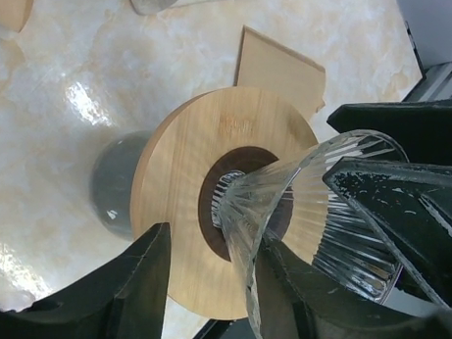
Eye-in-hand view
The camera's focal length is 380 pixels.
the round wooden collar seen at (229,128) lateral position vs fingertips: 0.4 inches to the right
the round wooden collar depth (from camera): 7.4 inches
